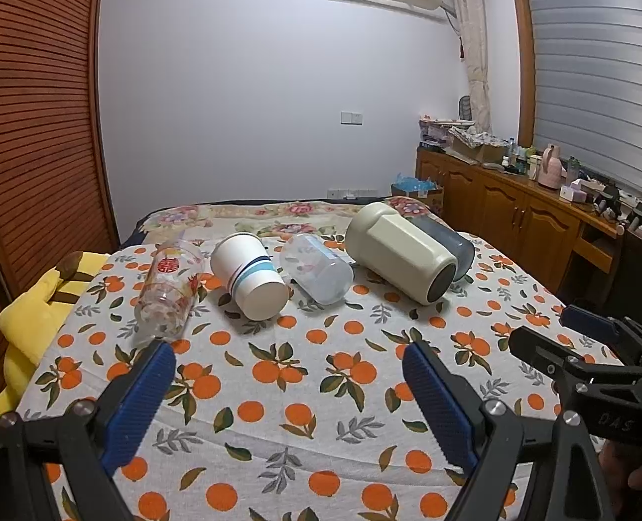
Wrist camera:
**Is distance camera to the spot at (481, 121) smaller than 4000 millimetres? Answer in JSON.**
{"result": true}

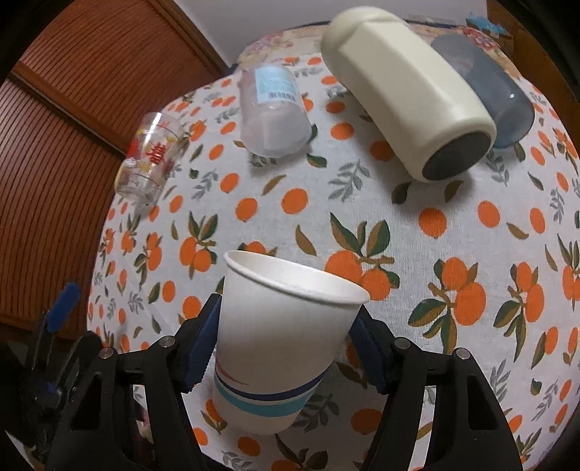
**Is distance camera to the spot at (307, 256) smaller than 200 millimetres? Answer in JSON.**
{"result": true}

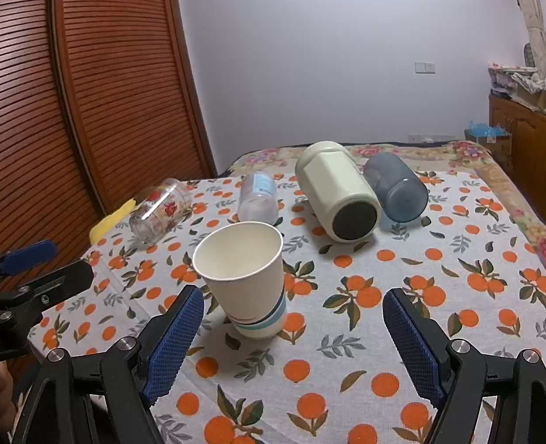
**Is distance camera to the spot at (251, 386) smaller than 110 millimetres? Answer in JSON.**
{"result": false}

